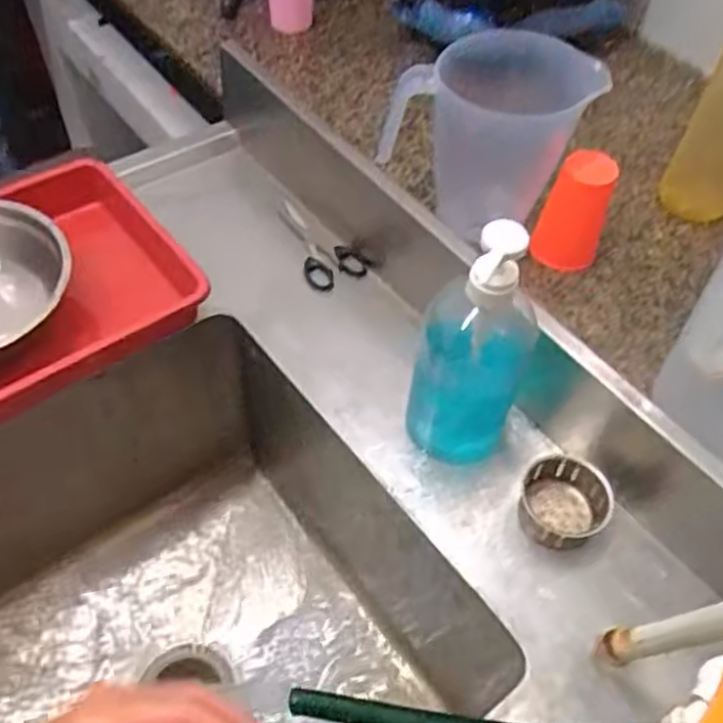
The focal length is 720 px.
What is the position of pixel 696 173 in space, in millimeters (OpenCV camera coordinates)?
(370, -207, 792)

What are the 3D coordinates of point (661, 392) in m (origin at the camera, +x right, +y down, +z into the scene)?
(0.273, 0.028, 0.653)

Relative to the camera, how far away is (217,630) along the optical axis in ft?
2.81

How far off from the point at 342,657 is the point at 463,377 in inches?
16.70

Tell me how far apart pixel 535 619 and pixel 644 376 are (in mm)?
263

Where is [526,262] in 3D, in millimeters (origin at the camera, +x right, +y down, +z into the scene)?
(174, -104, 755)

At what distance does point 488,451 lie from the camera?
0.66 meters

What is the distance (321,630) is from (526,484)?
0.36m

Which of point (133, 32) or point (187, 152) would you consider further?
point (133, 32)

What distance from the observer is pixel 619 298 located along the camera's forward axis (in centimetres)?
75.3

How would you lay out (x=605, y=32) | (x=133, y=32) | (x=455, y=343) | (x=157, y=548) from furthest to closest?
1. (x=133, y=32)
2. (x=605, y=32)
3. (x=157, y=548)
4. (x=455, y=343)

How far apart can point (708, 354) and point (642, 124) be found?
0.52m

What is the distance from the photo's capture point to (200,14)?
1052 millimetres

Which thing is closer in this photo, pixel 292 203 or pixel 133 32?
pixel 292 203

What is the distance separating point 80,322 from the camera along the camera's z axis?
0.76 meters

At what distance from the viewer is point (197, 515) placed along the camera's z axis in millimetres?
931

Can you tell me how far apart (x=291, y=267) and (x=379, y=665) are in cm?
49.0

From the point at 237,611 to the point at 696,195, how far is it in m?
0.72

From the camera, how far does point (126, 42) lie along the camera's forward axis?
1283mm

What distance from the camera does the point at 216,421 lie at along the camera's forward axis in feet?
2.83

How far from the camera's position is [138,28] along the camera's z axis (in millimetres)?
1172

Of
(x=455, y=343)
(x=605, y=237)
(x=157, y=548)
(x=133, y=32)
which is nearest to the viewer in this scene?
(x=455, y=343)

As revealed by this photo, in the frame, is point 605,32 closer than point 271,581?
No
